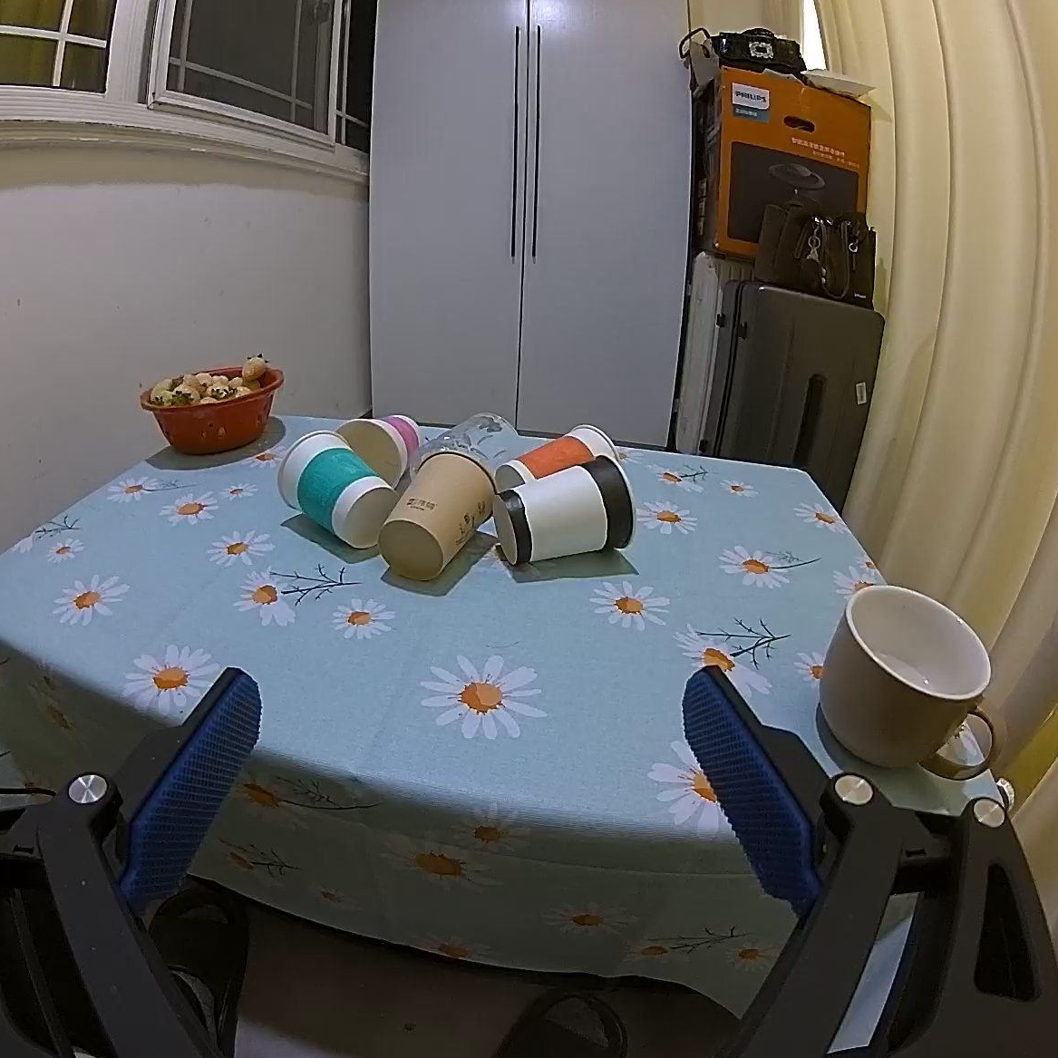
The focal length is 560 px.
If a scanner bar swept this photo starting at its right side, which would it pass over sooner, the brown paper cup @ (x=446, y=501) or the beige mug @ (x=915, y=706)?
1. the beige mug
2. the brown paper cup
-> 1
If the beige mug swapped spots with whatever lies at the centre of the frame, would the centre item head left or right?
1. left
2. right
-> 2
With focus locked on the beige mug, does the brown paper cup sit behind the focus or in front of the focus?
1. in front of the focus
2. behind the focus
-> 2
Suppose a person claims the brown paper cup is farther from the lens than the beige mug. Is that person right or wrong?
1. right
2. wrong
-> 1
